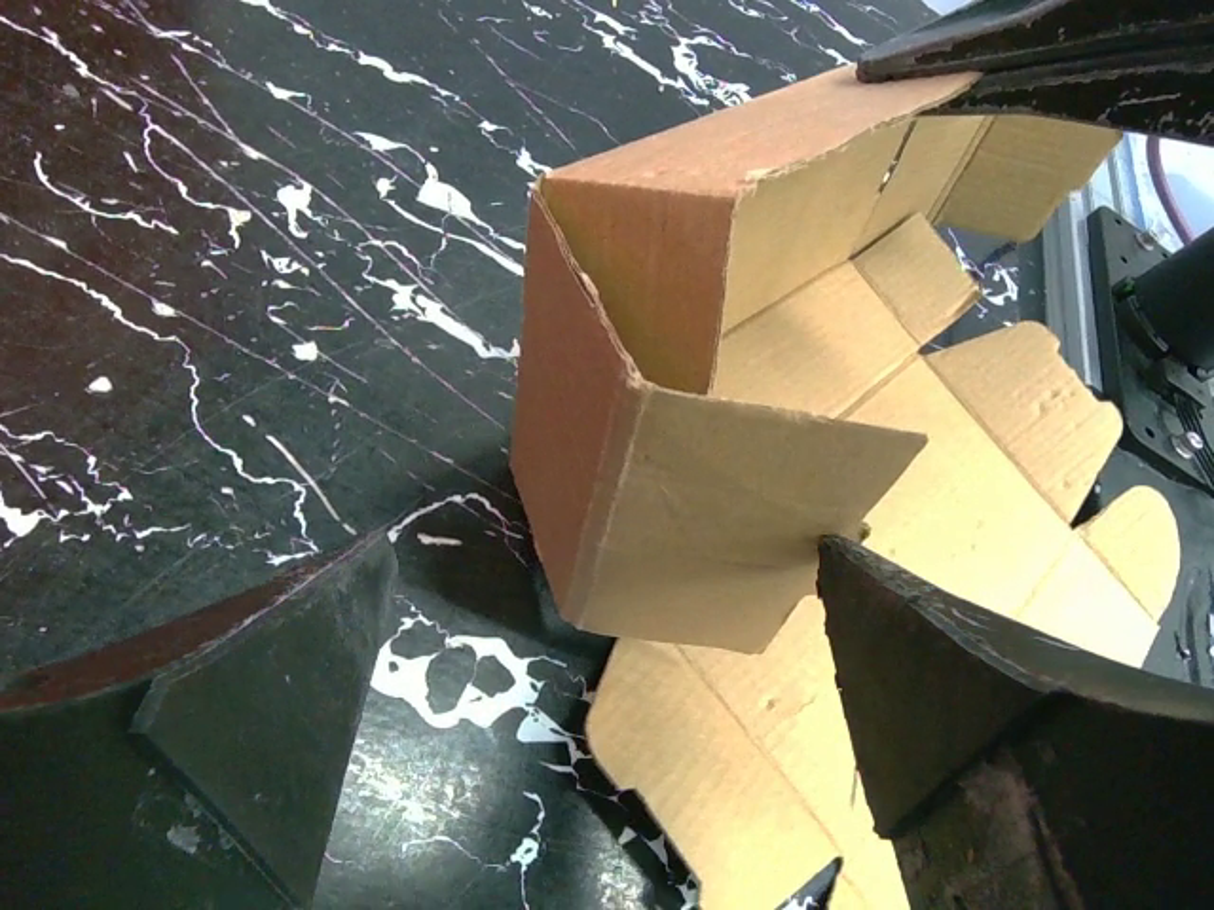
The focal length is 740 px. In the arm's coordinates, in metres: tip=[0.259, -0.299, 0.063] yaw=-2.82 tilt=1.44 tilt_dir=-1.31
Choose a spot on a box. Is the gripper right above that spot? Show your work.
Box: pixel (651, 474)
Going straight down, the gripper lands at: (600, 557)
Gap right in the picture ≈ -0.002 m
Gap up in the picture ≈ 0.005 m
Picture right, in the arm's axes = (cos(yaw), sin(yaw)) = (cos(-2.82), sin(-2.82)) = (-0.949, -0.316)
Picture up, in the arm's axes = (-sin(yaw), cos(yaw)) = (0.316, -0.949)
Move = gap right × picture right + gap up × picture up = -0.002 × (-0.949, -0.316) + 0.005 × (0.316, -0.949) = (0.003, -0.004) m
New position = tip + move = (0.259, -0.299) + (0.003, -0.004) = (0.262, -0.303) m
Length of the move = √(0.003² + (-0.004)²) = 0.005 m
Lined up (within 0.02 m)? 0.005 < 0.02, so yes
